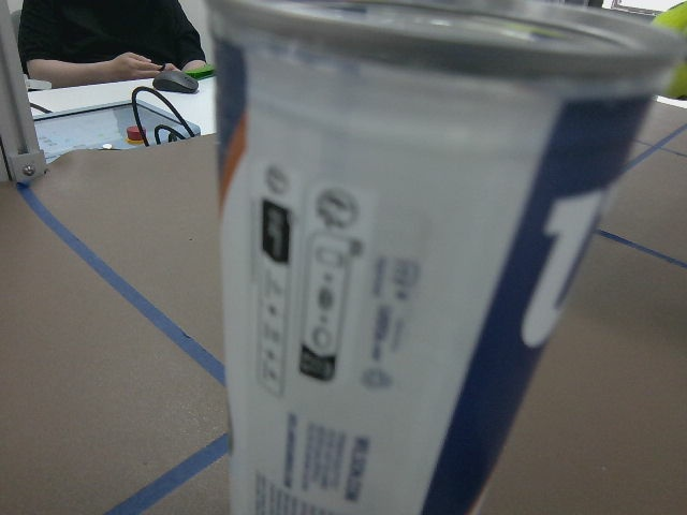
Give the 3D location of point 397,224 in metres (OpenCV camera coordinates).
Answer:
(0.009, -0.006, 0.081)

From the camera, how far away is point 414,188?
0.079m

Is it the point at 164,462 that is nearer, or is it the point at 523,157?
the point at 523,157

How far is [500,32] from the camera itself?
11.2 cm

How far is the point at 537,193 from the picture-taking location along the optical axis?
0.286ft

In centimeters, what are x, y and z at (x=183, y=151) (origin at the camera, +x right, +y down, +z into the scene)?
(-18.7, -12.6, 58.1)

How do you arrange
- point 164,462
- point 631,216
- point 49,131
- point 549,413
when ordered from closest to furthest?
point 164,462 → point 549,413 → point 631,216 → point 49,131

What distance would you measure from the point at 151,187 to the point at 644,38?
0.444m

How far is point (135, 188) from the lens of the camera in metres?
0.489

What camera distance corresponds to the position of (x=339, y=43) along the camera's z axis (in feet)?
0.238

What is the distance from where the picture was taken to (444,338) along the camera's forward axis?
3.52 inches

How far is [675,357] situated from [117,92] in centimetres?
112.7

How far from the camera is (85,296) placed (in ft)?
1.124

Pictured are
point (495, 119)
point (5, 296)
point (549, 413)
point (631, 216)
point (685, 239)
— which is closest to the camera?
point (495, 119)

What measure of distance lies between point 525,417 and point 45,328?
297 millimetres

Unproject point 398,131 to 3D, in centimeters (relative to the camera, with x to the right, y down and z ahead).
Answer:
(0.8, -2.0, 7.6)

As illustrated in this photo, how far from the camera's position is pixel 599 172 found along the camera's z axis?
89 mm

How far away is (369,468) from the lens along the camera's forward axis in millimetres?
102

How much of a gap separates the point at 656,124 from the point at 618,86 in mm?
1004

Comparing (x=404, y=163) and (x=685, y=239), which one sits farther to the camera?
(x=685, y=239)

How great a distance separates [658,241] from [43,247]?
0.562 m

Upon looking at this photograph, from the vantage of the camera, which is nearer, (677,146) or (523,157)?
(523,157)

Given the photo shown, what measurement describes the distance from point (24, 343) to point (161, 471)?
13.3 centimetres
